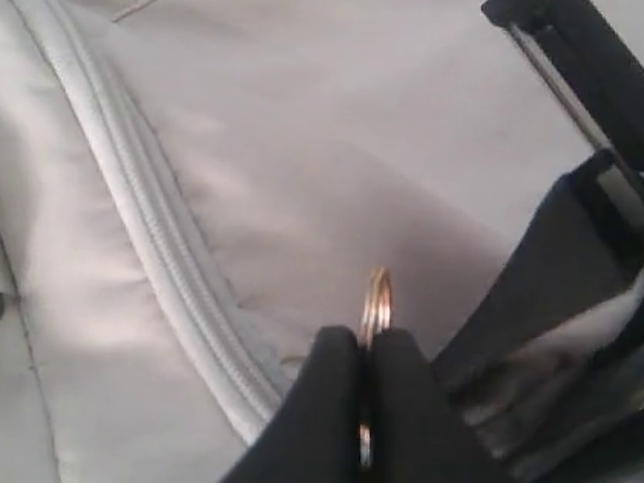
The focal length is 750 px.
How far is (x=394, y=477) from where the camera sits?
80 millimetres

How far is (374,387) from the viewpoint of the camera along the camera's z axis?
0.099 m

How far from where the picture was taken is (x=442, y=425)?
3.46 inches

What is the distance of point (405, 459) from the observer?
0.082 metres

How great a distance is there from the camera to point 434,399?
0.308 feet

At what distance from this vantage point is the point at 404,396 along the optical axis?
9.4cm

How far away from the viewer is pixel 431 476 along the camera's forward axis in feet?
0.257
